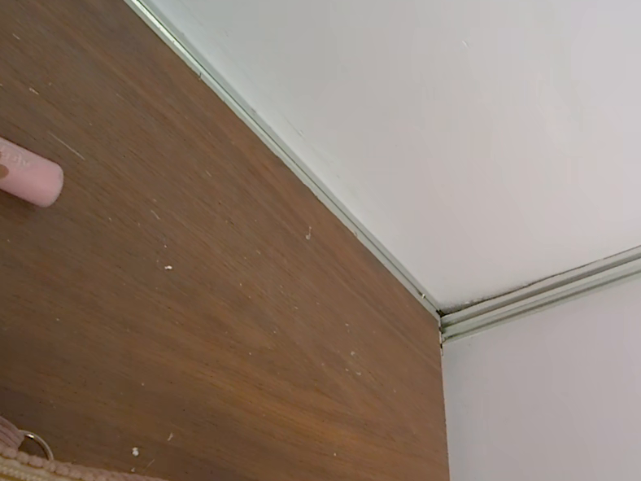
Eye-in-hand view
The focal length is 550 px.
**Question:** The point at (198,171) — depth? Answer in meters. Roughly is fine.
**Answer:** 0.52 m

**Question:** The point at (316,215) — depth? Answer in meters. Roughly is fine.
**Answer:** 0.66 m

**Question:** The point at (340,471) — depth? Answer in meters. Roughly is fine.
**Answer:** 0.52 m

